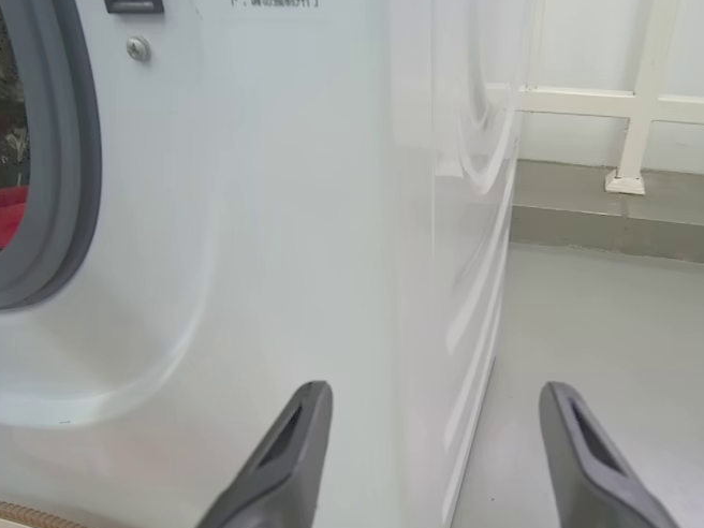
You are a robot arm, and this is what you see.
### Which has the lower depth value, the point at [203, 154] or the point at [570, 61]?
the point at [203, 154]

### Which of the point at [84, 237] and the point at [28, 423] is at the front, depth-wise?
the point at [84, 237]

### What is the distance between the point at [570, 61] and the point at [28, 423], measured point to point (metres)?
roughly 0.939 meters

